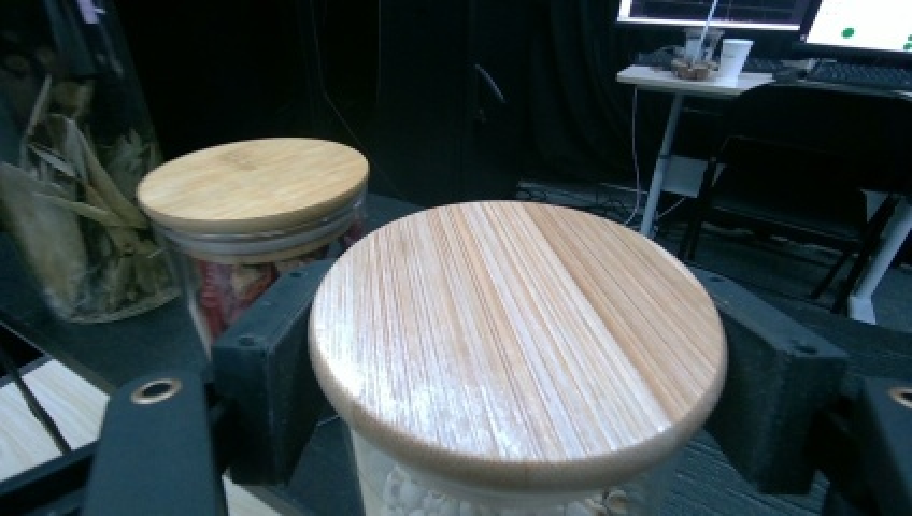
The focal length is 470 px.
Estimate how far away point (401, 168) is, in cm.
180.7
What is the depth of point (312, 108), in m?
1.520
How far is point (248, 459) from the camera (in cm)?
6.8
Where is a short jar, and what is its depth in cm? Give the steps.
Pixel: (517, 342)
Edges: (310, 357), (725, 357)
Apparent size = 725 − 310 = 415 px
Actual size ≈ 5.3 cm
Depth = focal length × actual size / apparent size = 470 × 5.3 / 415 = 6.0 cm
